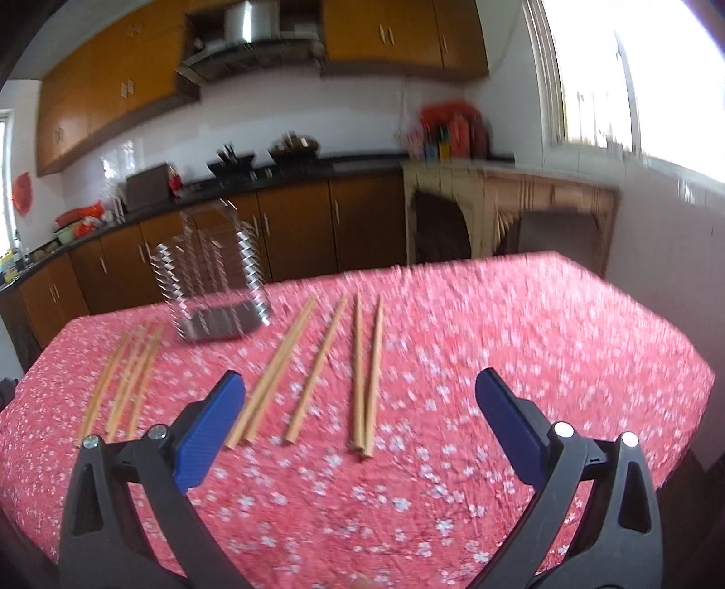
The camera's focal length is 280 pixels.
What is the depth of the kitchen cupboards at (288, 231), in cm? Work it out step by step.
Physical span: about 39.9 cm
Endpoints: (258, 235), (333, 227)
Span in pixels = sqrt((333 - 258)^2 + (235 - 227)^2) = 75 px
Depth = focal length * physical span / span in pixels = 280 * 39.9 / 75 = 149.0 cm
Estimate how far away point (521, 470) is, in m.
0.065
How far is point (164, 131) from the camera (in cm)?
137.5
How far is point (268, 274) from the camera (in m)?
1.491
